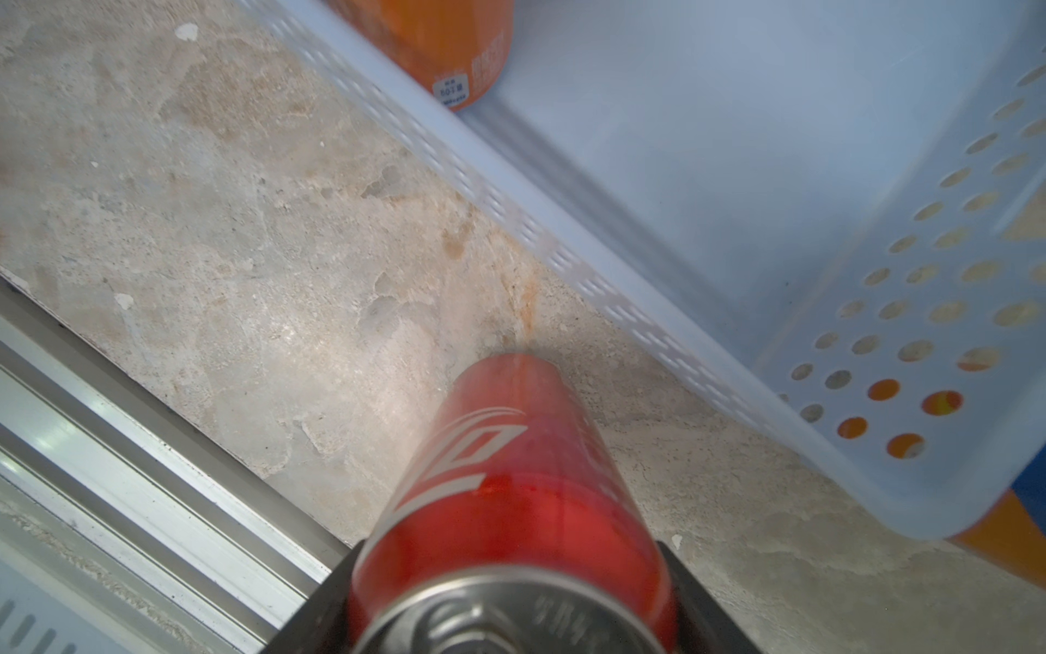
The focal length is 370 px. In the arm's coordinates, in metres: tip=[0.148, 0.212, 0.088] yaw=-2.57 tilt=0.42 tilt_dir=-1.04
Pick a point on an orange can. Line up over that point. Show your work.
Orange can: at (448, 39)
Where the gripper would land: (506, 452)
Gap right in the image ≈ -0.020 m
Gap up in the image ≈ 0.141 m
Image right, in the arm's axes = (cos(yaw), sin(yaw)) = (cos(-2.57), sin(-2.57)) = (-0.841, -0.541)
Image up, in the arm's axes = (-sin(yaw), cos(yaw)) = (0.541, -0.841)
Move = gap right × image right + gap up × image up = -0.020 × (-0.841, -0.541) + 0.141 × (0.541, -0.841) = (0.093, -0.108) m
Goal = tip + move = (0.148, 0.212) + (0.093, -0.108) = (0.241, 0.104) m
Length of the move = √(0.093² + (-0.108)²) = 0.143 m
Lined up before the move (within 0.02 m)? 0.143 ≥ 0.02, so no
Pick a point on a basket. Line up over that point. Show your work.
Basket: at (768, 171)
Where the gripper would land: (506, 452)
Gap right in the image ≈ 0.115 m
Gap up in the image ≈ 0.121 m
Image right, in the arm's axes = (cos(yaw), sin(yaw)) = (cos(-2.57), sin(-2.57)) = (-0.841, -0.541)
Image up, in the arm's axes = (-sin(yaw), cos(yaw)) = (0.541, -0.841)
Move = gap right × image right + gap up × image up = 0.115 × (-0.841, -0.541) + 0.121 × (0.541, -0.841) = (-0.031, -0.164) m
Goal = tip + move = (0.148, 0.212) + (-0.031, -0.164) = (0.117, 0.048) m
Length of the move = √((-0.031)² + (-0.164)²) = 0.167 m
Lined up before the move (within 0.02 m)? 0.167 ≥ 0.02, so no
